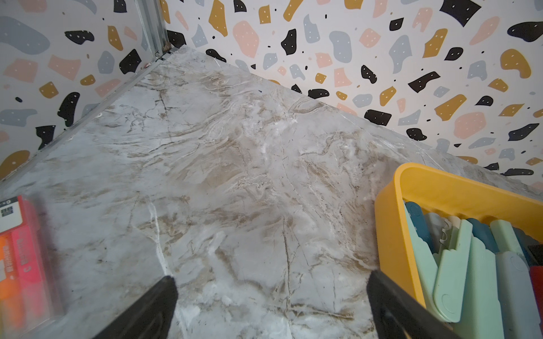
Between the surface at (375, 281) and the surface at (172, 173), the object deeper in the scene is the surface at (172, 173).
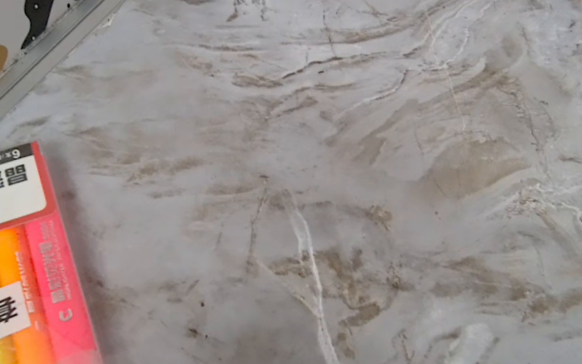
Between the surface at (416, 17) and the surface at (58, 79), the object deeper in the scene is the surface at (416, 17).
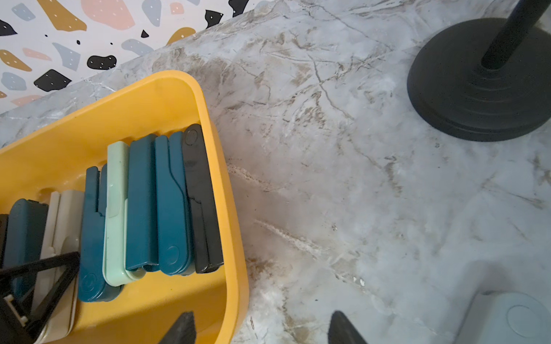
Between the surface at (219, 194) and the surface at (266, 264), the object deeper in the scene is the surface at (266, 264).
